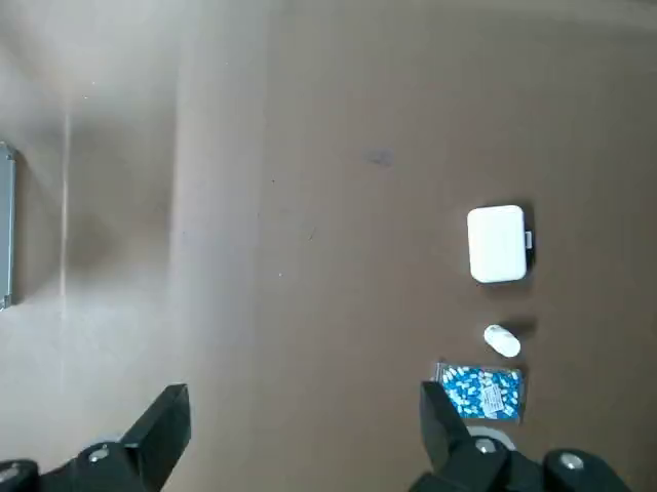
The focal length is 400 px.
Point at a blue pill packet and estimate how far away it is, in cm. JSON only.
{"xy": [482, 392], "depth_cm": 61.4}
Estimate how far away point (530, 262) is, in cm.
60.4
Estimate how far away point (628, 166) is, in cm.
59.0
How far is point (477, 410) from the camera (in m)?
0.61
